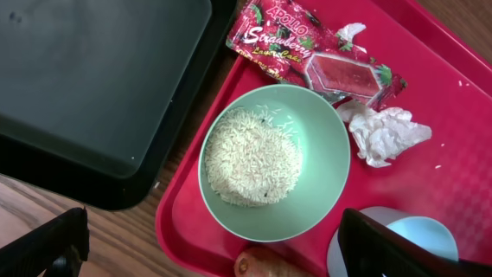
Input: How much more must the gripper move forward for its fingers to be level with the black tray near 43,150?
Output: 4.4 in
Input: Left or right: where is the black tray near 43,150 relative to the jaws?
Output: left
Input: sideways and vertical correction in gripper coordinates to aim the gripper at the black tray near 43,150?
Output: 5.2 in left, then 1.5 in down
